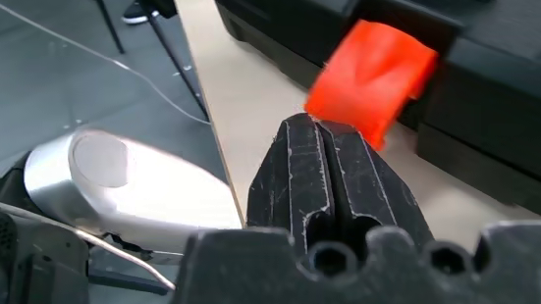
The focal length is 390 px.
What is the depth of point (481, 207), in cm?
13.5
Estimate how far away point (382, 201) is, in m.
0.064
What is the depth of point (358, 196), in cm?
6.4
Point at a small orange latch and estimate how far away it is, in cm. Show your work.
Position in the image: (381, 68)
Edges: (331, 56), (406, 103)
Size in the image = √((406 - 331)² + (103 - 56)²) = 89 px
Physical size ≈ 2.9 cm
Depth = focal length × physical size / size in the image = 390 × 2.9 / 89 = 12.7 cm
